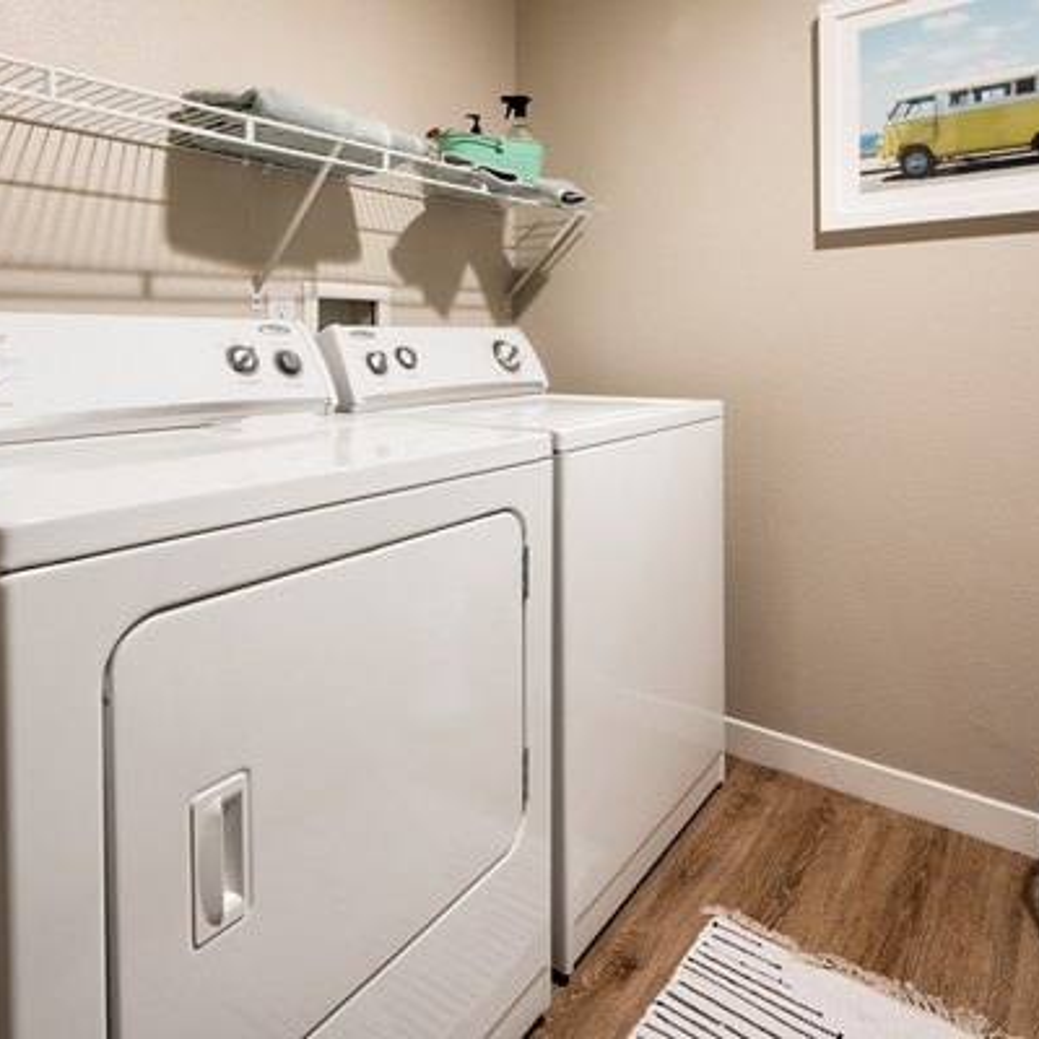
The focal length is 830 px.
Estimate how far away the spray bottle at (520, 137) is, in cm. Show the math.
Edge pixels: (518, 93), (528, 181)
Real size: about 21.4 cm
Apparent size = sqrt((528 - 518)^2 + (181 - 93)^2) = 89 px
Depth = focal length * real size / apparent size = 830 * 21.4 / 89 = 199.6 cm
